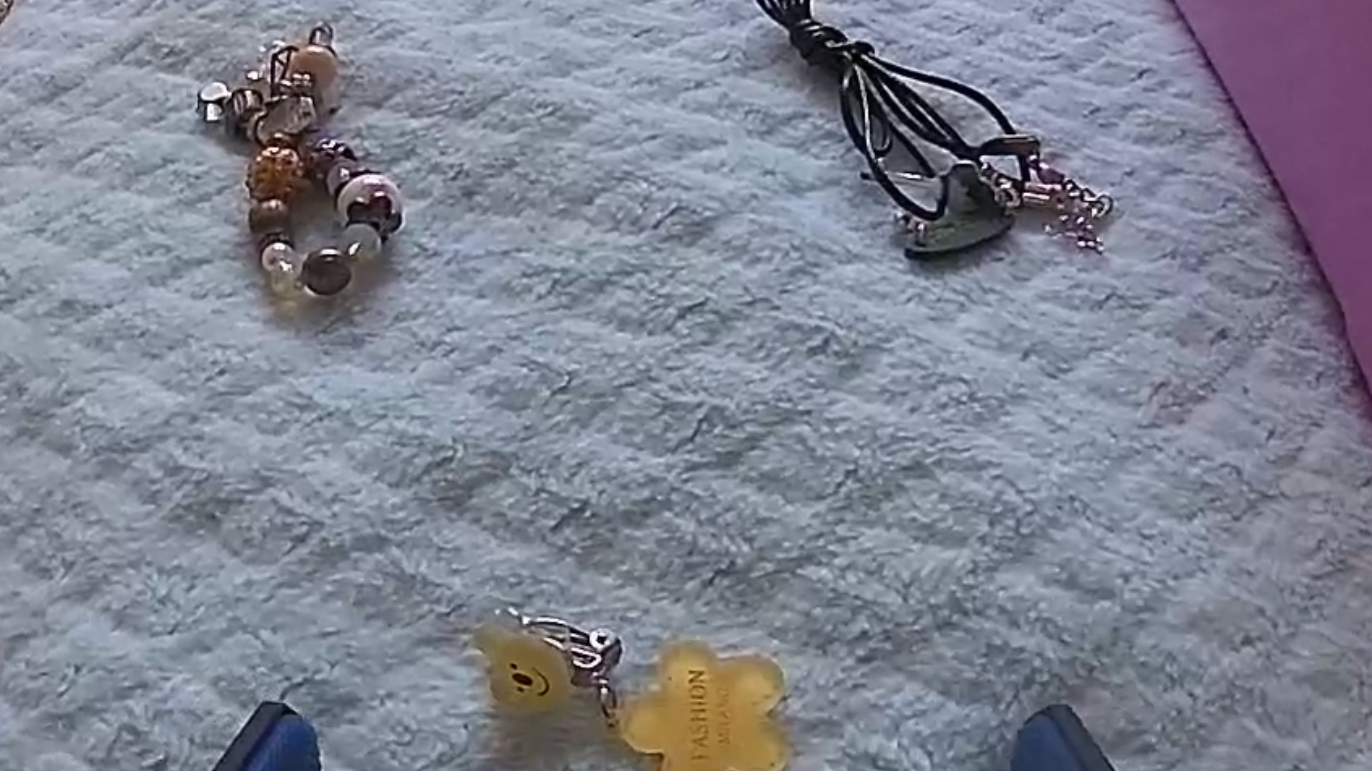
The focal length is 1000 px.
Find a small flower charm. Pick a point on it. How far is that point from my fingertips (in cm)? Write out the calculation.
Where the fingertips would meet: at (670, 756), depth ≈ 12.9 cm
Small flower charm: at (703, 723), depth ≈ 11.9 cm
Ahead = object depth - fingertip depth = 11.9 - 12.9 = -1.0 cm
Right of the fingertips ≈ 0.4 cm
Down from the fingertips ≈ -0.7 cm
Distance = √(ahead² + right² + down²) = √((-1.0)² + 0.4² + (-0.7)²) = 1.3 cm
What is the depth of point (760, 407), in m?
0.145
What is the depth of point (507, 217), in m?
0.170
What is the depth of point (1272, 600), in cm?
12.6
